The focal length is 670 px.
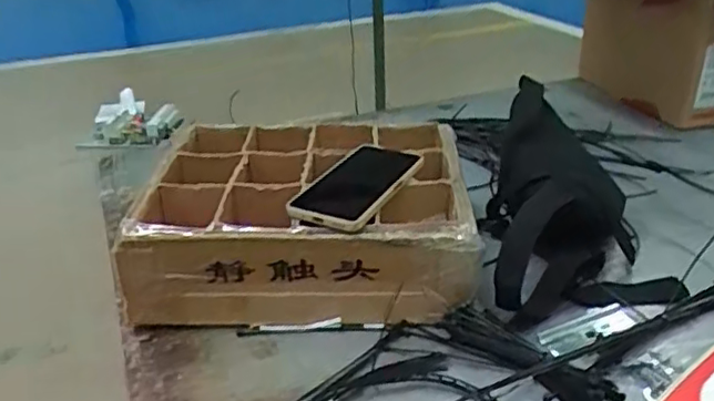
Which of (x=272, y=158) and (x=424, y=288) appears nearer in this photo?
(x=424, y=288)

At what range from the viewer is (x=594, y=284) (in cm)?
69.5

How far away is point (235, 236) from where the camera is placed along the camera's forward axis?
61.2cm

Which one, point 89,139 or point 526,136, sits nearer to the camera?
point 526,136

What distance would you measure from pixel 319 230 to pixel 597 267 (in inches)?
11.88

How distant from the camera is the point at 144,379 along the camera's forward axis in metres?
0.58

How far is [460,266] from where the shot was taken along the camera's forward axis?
2.067 feet

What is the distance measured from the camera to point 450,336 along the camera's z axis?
2.051 feet

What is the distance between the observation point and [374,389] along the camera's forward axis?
57.4 centimetres

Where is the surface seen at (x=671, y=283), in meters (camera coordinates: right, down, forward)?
(0.320, 0.084, 0.682)

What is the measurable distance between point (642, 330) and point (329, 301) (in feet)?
0.95

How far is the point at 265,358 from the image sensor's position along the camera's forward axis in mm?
613

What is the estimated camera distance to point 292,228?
615 millimetres

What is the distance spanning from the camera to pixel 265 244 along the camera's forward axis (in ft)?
2.00

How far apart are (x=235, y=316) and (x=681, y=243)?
20.55 inches

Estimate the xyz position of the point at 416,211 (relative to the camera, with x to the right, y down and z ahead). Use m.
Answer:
(0.061, 0.011, 0.694)

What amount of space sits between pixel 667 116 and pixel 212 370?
0.83m

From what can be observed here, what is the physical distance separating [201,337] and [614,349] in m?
0.38

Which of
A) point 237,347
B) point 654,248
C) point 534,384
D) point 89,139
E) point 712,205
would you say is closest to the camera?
point 534,384

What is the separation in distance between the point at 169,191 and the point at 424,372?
31.9cm

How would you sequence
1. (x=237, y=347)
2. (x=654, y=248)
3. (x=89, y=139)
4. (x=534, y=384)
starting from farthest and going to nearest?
(x=89, y=139) → (x=654, y=248) → (x=237, y=347) → (x=534, y=384)

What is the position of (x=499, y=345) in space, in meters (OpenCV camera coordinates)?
(0.127, 0.129, 0.598)

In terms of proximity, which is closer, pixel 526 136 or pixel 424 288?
pixel 424 288
